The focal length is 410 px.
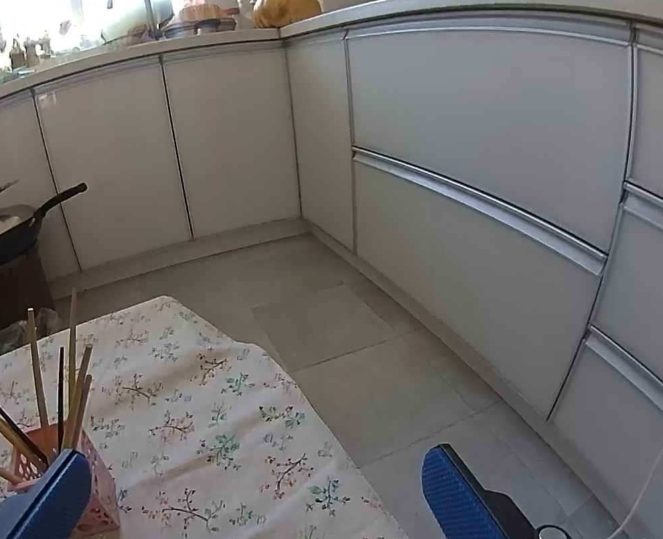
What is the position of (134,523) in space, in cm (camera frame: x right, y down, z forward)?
(-18.3, 24.1, 30.5)

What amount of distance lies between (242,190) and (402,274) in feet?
2.15

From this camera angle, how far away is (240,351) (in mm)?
552

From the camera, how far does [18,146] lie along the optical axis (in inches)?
37.02

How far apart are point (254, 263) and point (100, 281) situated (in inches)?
21.26

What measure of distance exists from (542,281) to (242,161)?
1024 mm

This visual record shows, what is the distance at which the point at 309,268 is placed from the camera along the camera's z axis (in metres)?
1.34

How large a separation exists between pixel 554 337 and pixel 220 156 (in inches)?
43.19

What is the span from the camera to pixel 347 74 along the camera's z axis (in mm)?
975

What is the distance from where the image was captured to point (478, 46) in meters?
0.59

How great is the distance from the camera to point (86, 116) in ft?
3.35

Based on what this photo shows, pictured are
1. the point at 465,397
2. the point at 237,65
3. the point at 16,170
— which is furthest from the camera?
the point at 237,65

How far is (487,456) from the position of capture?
67.5 centimetres

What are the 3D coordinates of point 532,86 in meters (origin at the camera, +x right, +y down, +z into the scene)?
(0.312, -0.285, 0.529)

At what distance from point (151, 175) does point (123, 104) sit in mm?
251

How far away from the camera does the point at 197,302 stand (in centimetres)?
117.2

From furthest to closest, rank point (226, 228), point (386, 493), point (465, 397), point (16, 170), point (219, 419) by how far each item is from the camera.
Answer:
point (226, 228) → point (16, 170) → point (465, 397) → point (386, 493) → point (219, 419)

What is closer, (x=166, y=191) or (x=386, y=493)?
(x=386, y=493)

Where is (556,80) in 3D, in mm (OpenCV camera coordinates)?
(332, -282, 486)

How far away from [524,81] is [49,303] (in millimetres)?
1280

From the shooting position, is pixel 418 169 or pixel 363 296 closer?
pixel 418 169

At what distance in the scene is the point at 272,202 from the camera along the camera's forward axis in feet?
4.74
